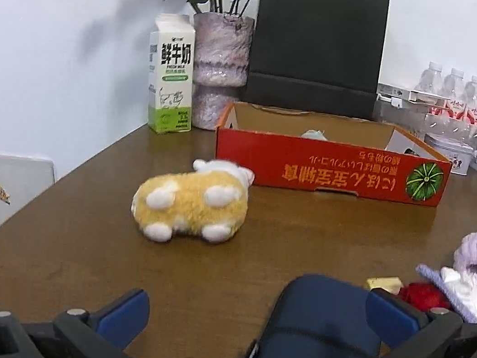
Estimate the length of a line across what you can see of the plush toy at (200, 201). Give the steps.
Actual size ≈ 10.3 cm
Endpoints: (132, 200), (248, 202)
Size in pixels = sqrt((248 - 132)^2 + (202 - 200)^2) = 116 px
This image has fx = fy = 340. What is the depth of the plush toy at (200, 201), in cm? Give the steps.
Depth = focal length * actual size / size in pixels = 340 * 10.3 / 116 = 30.2 cm
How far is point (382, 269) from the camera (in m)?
0.30
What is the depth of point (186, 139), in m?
0.60
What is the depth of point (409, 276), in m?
0.29
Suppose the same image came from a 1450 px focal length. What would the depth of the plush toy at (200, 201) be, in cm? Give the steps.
Depth = focal length * actual size / size in pixels = 1450 * 10.3 / 116 = 128.8 cm
